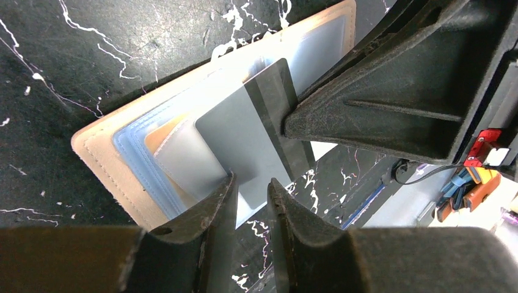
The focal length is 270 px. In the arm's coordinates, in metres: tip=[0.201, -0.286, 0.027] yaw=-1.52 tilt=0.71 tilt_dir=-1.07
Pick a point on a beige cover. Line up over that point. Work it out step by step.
Beige cover: pixel (92, 144)
Spot straight below the gripper: (241, 173)
Gap right in the picture ~ -0.066 m
Gap up in the picture ~ 0.044 m
Picture right, in the arm's axes = (cos(yaw), sin(yaw)) = (cos(-1.52), sin(-1.52)) = (0.051, -0.999)
Picture up, in the arm's axes = (-sin(yaw), cos(yaw)) = (0.999, 0.051)
Move = gap right * picture right + gap up * picture up = -0.066 * (0.051, -0.999) + 0.044 * (0.999, 0.051) = (0.041, 0.068) m
New position = tip + move = (0.201, -0.286) + (0.041, 0.068) = (0.242, -0.218) m
Length of the move = sqrt(0.041**2 + 0.068**2) = 0.079 m
Already lined up (within 0.02 m)? 0.079 >= 0.02, so no
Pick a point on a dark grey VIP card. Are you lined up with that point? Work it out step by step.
Dark grey VIP card: pixel (238, 127)
Spot straight below the gripper: (241, 173)
Gap right in the picture ~ -0.001 m
Gap up in the picture ~ 0.031 m
Picture right, in the arm's axes = (cos(yaw), sin(yaw)) = (cos(-1.52), sin(-1.52)) = (0.051, -0.999)
Picture up, in the arm's axes = (-sin(yaw), cos(yaw)) = (0.999, 0.051)
Move = gap right * picture right + gap up * picture up = -0.001 * (0.051, -0.999) + 0.031 * (0.999, 0.051) = (0.031, 0.003) m
New position = tip + move = (0.201, -0.286) + (0.031, 0.003) = (0.232, -0.283) m
Length of the move = sqrt(0.031**2 + 0.003**2) = 0.031 m
Lined up (within 0.02 m)? 0.031 >= 0.02, so no
